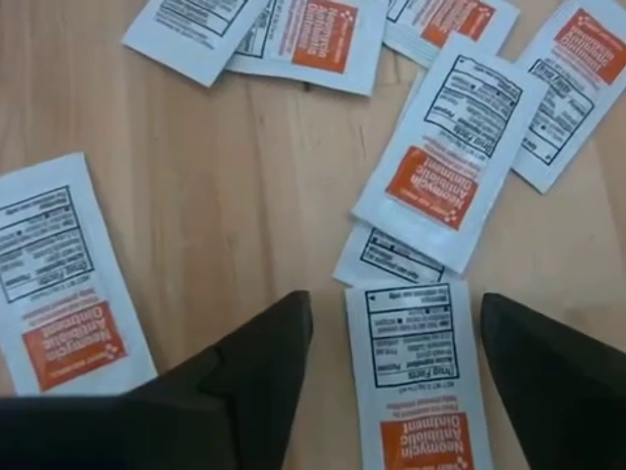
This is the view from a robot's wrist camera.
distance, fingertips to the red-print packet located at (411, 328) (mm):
11
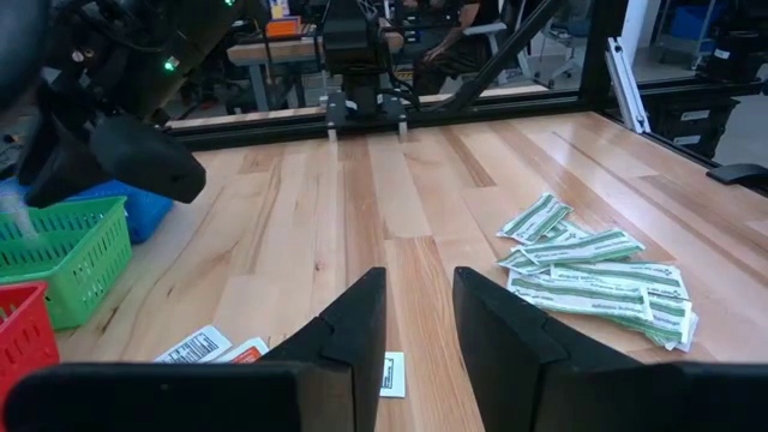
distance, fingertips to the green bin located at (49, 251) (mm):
391
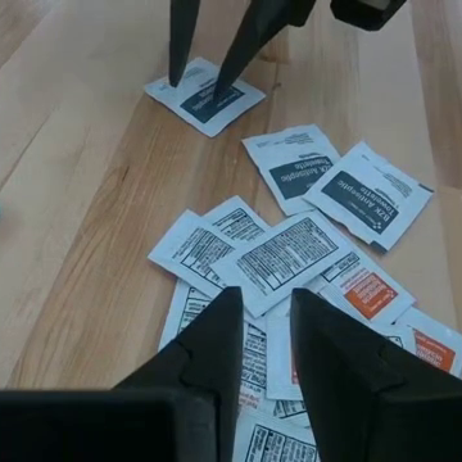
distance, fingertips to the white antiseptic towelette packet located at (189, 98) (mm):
175
